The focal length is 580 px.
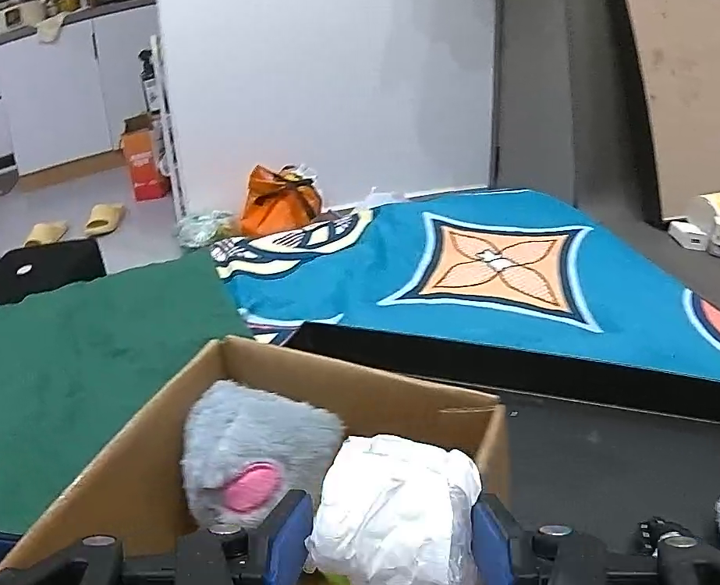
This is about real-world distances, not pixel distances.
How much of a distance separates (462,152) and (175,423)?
155.3 cm

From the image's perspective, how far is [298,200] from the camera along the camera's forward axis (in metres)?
1.373

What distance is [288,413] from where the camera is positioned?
9.52 inches

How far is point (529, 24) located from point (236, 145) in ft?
2.728

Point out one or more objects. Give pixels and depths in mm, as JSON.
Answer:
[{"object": "grey plush", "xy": [250, 451], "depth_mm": 222}, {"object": "black tray", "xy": [648, 466], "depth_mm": 308}]

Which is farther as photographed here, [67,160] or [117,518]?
[67,160]

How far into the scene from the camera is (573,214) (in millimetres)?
618

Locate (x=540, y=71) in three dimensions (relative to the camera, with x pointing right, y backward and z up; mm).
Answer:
(457, -1394, 587)

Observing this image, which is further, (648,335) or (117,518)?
(648,335)

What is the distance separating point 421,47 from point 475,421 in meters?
1.462

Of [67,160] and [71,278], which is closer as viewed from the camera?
[71,278]

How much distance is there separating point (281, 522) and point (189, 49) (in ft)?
4.791

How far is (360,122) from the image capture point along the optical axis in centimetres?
155.3

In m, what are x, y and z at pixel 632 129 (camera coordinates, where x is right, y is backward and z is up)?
(0.353, -0.690, 0.225)

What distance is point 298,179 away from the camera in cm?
138.4

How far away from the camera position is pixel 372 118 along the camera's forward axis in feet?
5.107

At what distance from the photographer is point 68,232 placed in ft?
6.096

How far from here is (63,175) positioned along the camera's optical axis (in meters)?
2.386
